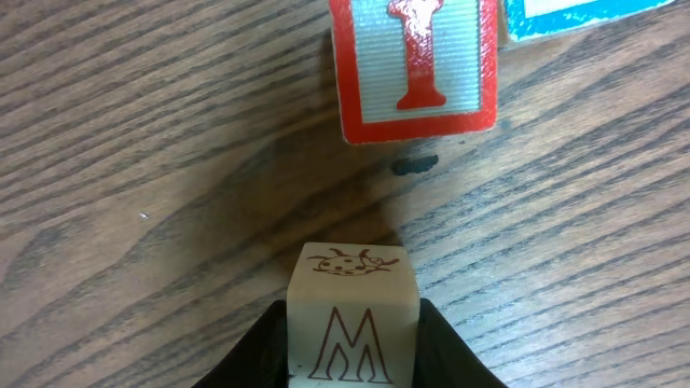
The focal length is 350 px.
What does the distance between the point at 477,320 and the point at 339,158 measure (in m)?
0.068

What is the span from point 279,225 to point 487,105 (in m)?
0.067

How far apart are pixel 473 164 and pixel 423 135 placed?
0.038 m

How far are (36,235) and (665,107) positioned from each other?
0.188m

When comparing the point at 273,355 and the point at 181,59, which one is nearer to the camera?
the point at 273,355

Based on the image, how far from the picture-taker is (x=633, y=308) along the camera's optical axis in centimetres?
10.7

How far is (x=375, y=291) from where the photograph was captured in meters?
0.081

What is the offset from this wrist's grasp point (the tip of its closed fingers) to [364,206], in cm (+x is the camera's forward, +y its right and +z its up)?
(0.8, 0.6, 3.0)

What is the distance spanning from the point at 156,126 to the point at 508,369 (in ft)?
0.438

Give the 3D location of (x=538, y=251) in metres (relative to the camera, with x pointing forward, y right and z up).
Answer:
(0.104, 0.057, -0.017)

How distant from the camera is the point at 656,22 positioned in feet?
0.285

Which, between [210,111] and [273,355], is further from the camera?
[210,111]

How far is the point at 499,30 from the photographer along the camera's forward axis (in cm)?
6.4

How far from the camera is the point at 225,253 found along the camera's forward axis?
0.109 m

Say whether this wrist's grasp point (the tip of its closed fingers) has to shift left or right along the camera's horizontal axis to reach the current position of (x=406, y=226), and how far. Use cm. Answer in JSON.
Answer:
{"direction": "right", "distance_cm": 1.9}

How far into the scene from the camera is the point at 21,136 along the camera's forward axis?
0.335 ft

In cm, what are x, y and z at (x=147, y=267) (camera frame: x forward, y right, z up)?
(11.2, -6.4, -2.3)

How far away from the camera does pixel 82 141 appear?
10.2cm

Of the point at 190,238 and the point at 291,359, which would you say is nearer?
the point at 291,359

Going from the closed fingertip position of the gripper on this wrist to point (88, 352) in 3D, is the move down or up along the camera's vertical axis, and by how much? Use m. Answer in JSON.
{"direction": "down", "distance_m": 0.022}

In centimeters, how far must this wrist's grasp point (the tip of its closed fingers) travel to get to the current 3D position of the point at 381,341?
1.7

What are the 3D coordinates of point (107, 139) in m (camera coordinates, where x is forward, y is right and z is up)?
(0.101, -0.070, 0.016)

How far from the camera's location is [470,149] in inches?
3.82

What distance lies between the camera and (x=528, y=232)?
10.3 centimetres
